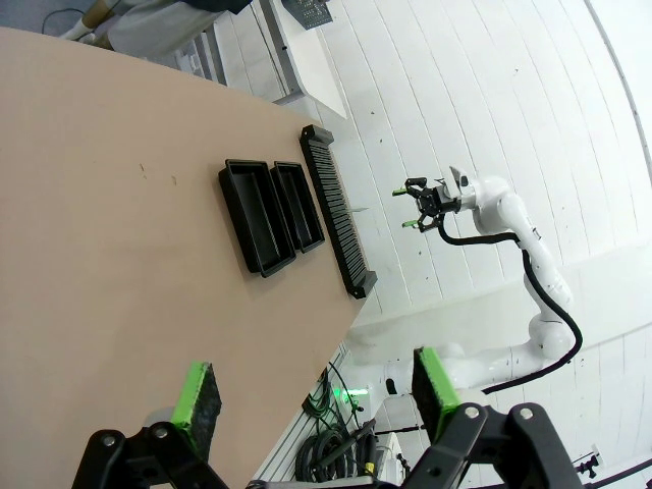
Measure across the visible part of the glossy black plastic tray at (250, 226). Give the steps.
True span ≈ 19.1 cm
Edge pixels: (239, 159), (274, 272)
Apparent span = √((274 − 239)² + (272 − 159)²) = 118 px
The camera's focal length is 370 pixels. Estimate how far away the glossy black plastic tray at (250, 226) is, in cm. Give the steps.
Distance = focal length × true span / apparent span = 370 × 19.1 / 118 = 59.9 cm
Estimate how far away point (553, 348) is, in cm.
83.2
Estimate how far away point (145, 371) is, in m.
0.330
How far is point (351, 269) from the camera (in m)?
0.988
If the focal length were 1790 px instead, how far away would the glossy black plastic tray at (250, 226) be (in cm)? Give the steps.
Distance = focal length × true span / apparent span = 1790 × 19.1 / 118 = 289.7 cm
